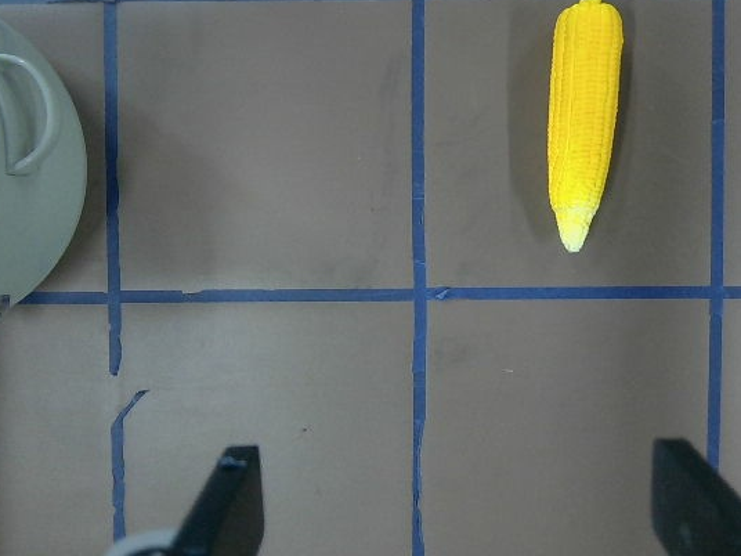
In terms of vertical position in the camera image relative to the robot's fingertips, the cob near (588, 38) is further up.
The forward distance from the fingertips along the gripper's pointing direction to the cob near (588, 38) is 31.8cm.
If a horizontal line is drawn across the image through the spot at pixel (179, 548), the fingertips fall above it.
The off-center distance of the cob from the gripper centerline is 11.6cm right.
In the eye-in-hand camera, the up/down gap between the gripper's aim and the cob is 16.0cm up.
